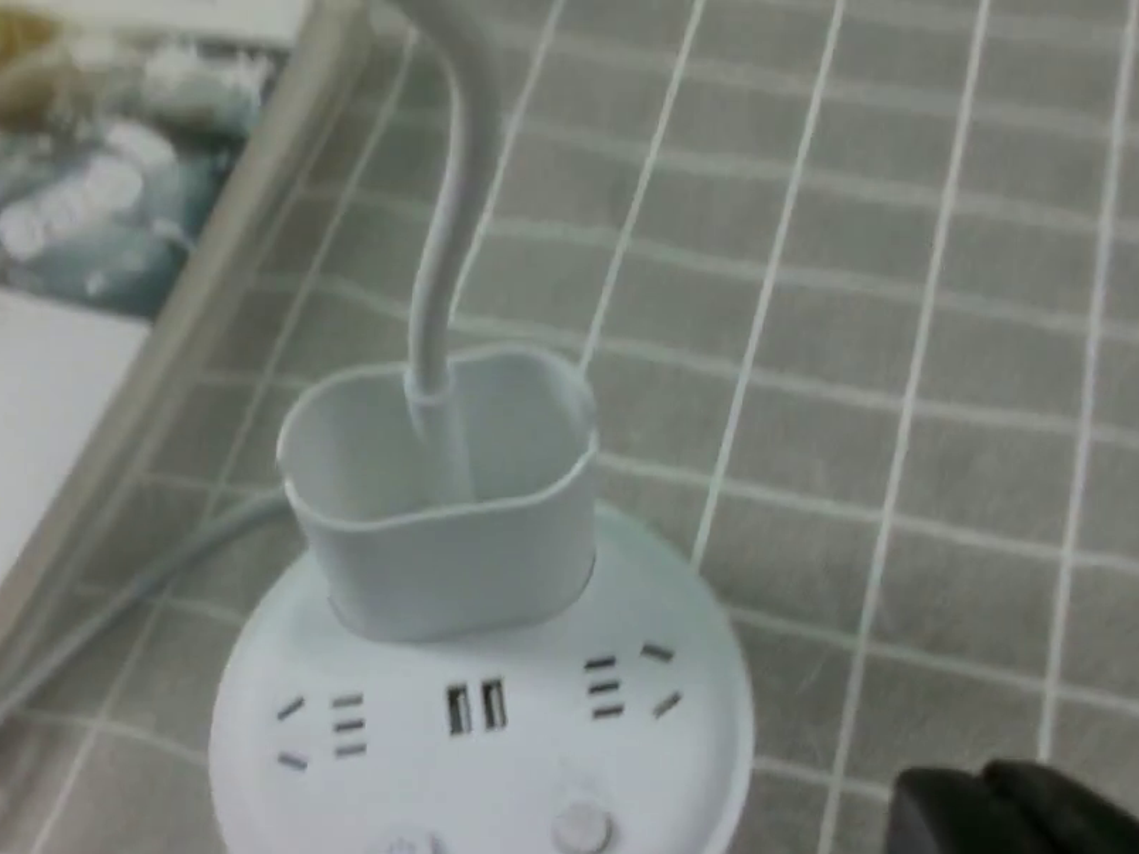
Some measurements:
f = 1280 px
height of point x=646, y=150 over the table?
0cm

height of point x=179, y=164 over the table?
3cm

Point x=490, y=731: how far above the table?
3cm

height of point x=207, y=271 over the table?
2cm

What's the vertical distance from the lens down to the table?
32cm

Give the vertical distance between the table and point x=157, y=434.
0cm

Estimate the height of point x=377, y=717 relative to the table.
3cm

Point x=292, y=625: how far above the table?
3cm

